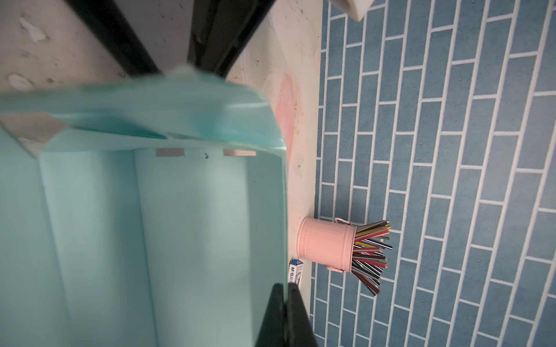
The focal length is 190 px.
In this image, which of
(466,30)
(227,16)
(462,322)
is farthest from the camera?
(462,322)

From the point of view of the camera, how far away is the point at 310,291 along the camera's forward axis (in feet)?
1.894

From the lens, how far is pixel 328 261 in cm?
40.6

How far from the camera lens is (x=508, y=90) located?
1.186 ft

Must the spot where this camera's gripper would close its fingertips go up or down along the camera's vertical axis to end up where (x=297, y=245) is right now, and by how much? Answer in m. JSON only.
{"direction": "down", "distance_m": 0.082}

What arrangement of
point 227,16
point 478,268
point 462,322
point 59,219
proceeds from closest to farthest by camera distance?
1. point 227,16
2. point 59,219
3. point 478,268
4. point 462,322

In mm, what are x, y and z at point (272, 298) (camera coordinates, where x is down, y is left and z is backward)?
(46, 4, -82)

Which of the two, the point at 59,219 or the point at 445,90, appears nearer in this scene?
the point at 59,219

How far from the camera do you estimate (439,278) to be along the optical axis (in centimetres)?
45.7

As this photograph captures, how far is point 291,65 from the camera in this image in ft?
1.083

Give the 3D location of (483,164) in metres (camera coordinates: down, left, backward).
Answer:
(-0.033, -0.402, -0.392)

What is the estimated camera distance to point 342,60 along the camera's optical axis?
0.476 m

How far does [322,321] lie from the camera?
61.5 cm

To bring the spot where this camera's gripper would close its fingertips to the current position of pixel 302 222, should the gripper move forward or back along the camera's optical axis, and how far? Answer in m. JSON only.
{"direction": "forward", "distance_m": 0.355}

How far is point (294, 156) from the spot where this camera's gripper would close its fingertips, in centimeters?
29.7

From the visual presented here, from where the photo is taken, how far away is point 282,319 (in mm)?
71

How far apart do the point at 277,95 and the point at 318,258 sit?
12.25 inches

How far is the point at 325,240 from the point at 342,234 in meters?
0.035

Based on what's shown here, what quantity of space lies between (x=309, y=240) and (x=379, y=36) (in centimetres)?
45.1

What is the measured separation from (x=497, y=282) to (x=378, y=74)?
19.29 inches

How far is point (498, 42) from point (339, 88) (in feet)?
0.935

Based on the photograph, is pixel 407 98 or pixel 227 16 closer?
pixel 227 16

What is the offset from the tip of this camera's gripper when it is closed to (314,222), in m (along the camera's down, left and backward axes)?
(0.037, -0.074, -0.349)

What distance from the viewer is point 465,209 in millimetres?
416

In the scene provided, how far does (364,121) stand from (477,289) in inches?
16.89

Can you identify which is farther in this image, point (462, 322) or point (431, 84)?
point (462, 322)

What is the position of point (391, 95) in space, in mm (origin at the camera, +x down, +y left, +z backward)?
(-182, -245, -443)
